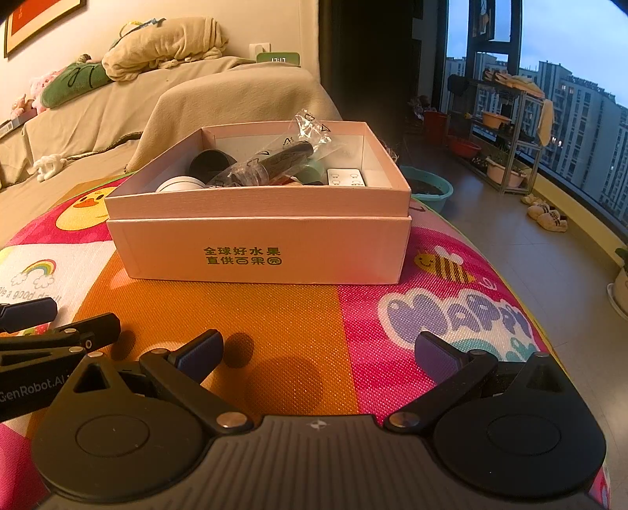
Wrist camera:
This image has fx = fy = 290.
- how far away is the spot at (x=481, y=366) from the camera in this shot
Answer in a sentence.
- From the viewpoint of this photo, the spot at (x=481, y=366) is 7.6 cm away.
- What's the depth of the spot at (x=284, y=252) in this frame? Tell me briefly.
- The camera depth at the spot at (x=284, y=252) is 17.4 cm.
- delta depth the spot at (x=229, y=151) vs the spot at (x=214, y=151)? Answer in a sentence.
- Behind the spot at (x=214, y=151), at a greater camera distance, sits the spot at (x=229, y=151), by 5.3 cm.
